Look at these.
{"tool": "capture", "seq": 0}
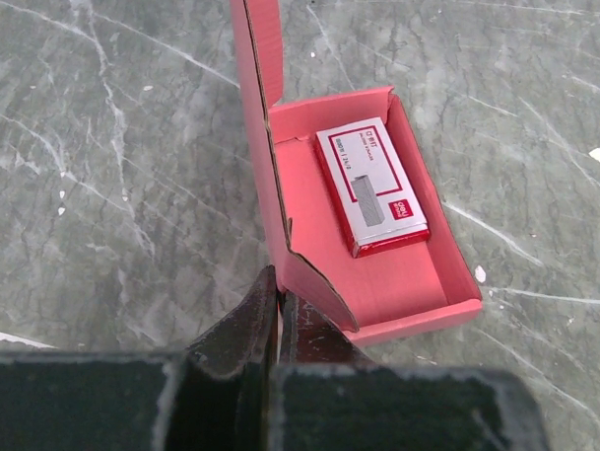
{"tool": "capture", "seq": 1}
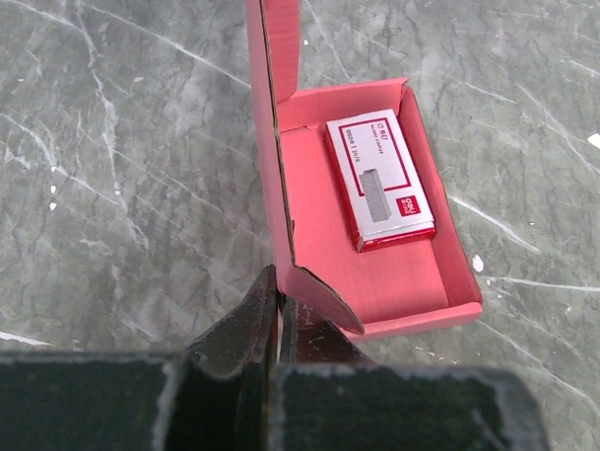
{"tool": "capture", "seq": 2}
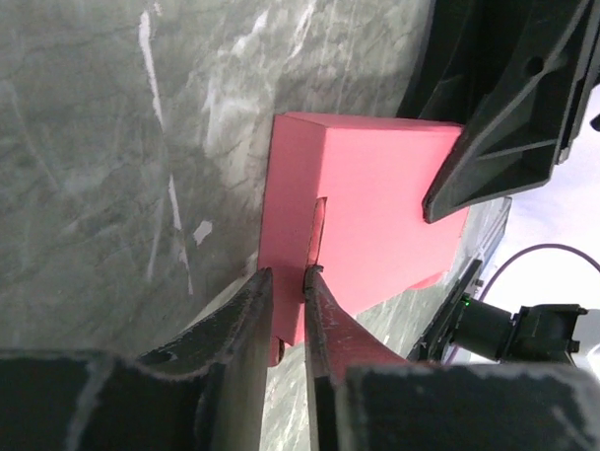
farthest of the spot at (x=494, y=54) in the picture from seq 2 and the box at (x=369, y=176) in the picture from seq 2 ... spot at (x=494, y=54) in the picture from seq 2
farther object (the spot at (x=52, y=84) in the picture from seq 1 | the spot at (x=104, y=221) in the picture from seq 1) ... spot at (x=52, y=84) in the picture from seq 1
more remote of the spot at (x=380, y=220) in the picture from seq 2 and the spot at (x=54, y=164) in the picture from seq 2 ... spot at (x=380, y=220) in the picture from seq 2
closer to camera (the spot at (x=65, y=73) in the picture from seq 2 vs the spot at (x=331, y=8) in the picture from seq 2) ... spot at (x=65, y=73) in the picture from seq 2
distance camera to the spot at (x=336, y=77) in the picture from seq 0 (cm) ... 27.0
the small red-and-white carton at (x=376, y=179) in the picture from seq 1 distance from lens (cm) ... 21.1
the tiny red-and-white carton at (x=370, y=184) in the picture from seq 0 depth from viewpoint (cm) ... 21.6
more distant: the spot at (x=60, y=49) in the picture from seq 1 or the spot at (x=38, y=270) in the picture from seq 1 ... spot at (x=60, y=49) in the picture from seq 1
